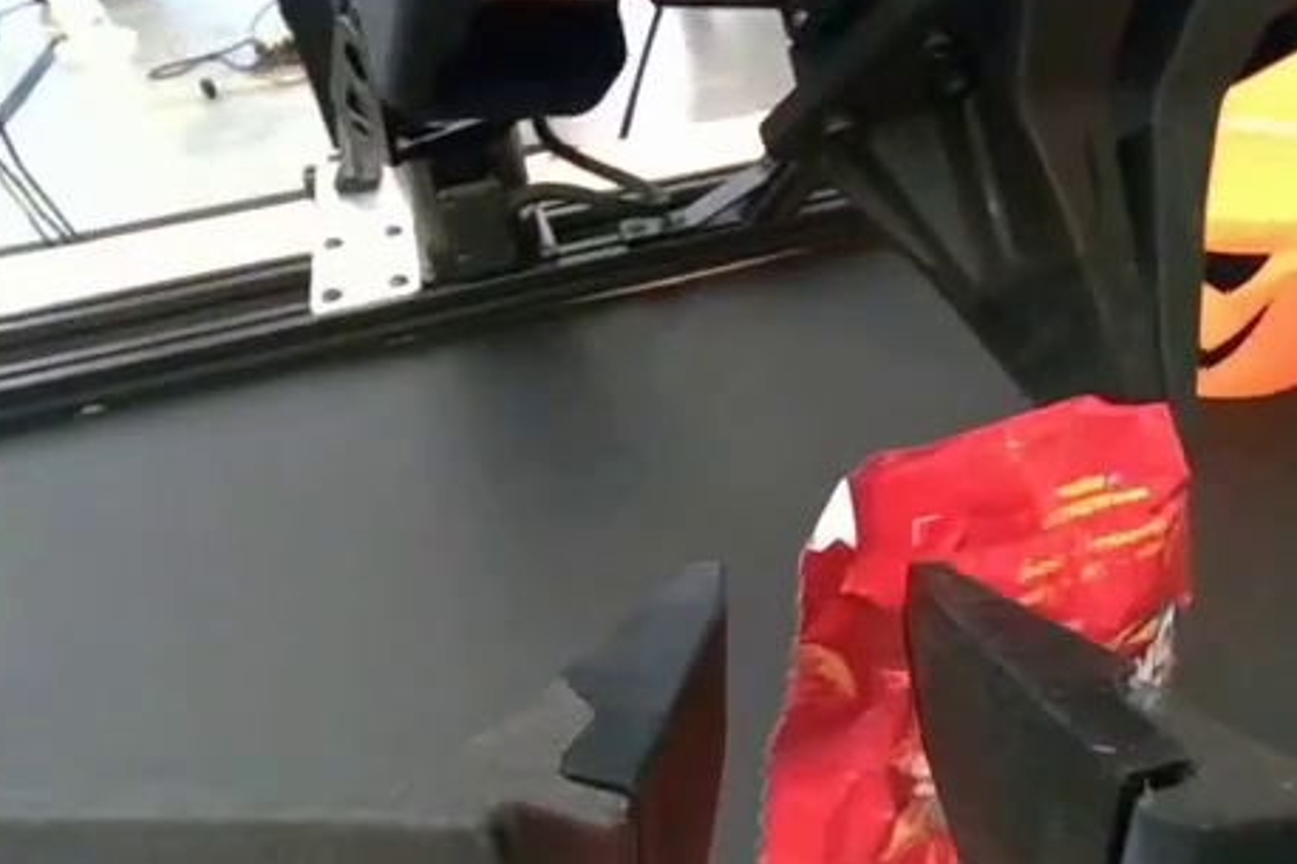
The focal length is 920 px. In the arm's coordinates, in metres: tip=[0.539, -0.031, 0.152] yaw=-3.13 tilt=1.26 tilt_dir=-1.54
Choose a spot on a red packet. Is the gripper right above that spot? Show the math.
Red packet: at (1035, 502)
Going straight down, the gripper lands at: (822, 619)
Gap right in the image ≈ 0.026 m
Gap up in the image ≈ 0.007 m
Image right, in the arm's axes = (cos(yaw), sin(yaw)) = (cos(-3.13), sin(-3.13)) = (-1.000, -0.012)
Image up, in the arm's axes = (-sin(yaw), cos(yaw)) = (0.012, -1.000)
Move = gap right × image right + gap up × image up = 0.026 × (-1.000, -0.012) + 0.007 × (0.012, -1.000) = (-0.026, -0.007) m
New position = tip + move = (0.539, -0.031) + (-0.026, -0.007) = (0.513, -0.038) m
Distance to move = √((-0.026)² + (-0.007)²) = 0.027 m
Lined up (within 0.02 m)? 0.027 ≥ 0.02, so no
